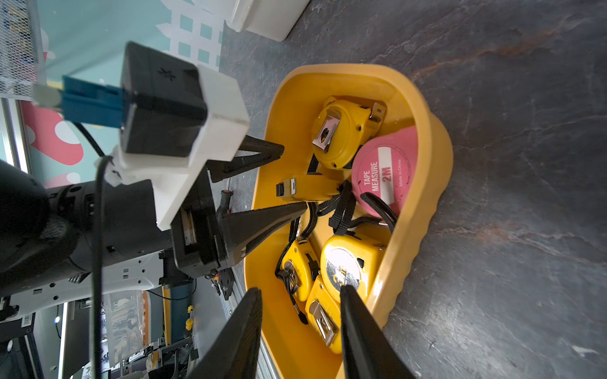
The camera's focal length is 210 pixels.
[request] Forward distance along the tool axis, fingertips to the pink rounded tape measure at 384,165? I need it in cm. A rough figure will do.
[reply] About 8 centimeters along the axis.
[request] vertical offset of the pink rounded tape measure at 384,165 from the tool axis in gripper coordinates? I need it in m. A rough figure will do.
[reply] The up/down offset of the pink rounded tape measure at 384,165 from the tool axis, in the end effector's frame, is 0.03 meters up.
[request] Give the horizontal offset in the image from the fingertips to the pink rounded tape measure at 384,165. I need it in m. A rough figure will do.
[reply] Roughly 0.06 meters right for the pink rounded tape measure at 384,165.
